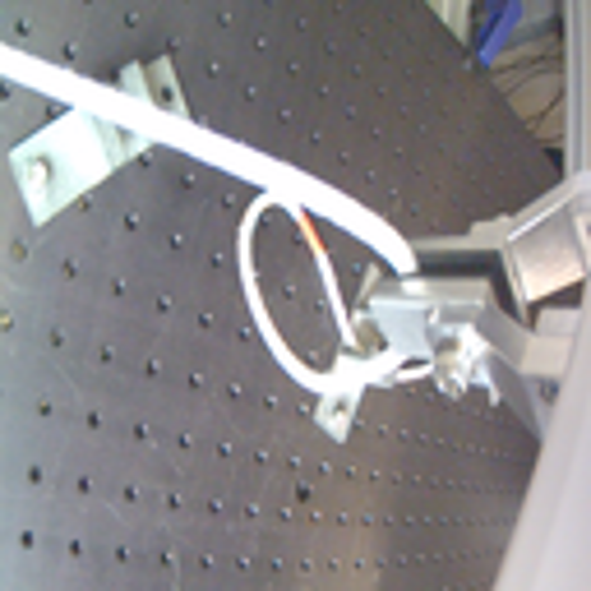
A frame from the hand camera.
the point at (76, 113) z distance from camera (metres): 0.21
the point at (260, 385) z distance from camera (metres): 0.27
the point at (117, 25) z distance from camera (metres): 0.22
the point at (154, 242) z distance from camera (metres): 0.24
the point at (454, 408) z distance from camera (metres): 0.39
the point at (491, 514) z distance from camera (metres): 0.44
